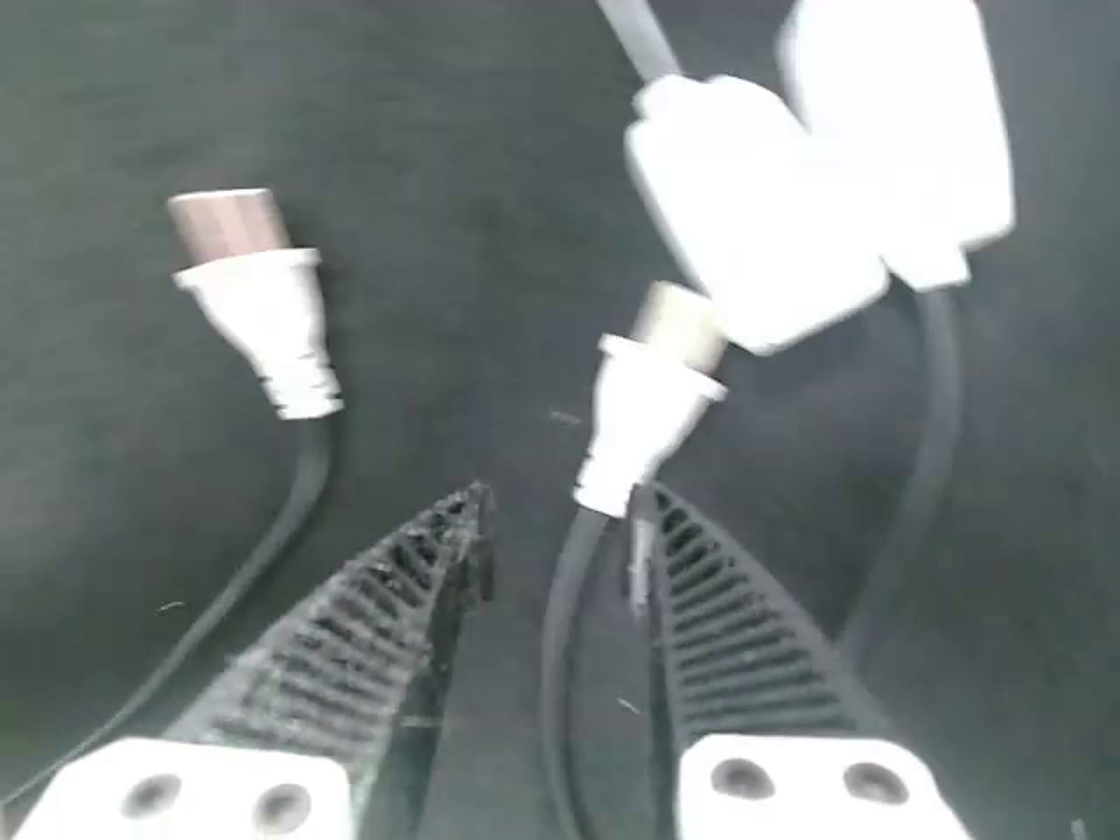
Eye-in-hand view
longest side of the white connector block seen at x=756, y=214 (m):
0.07
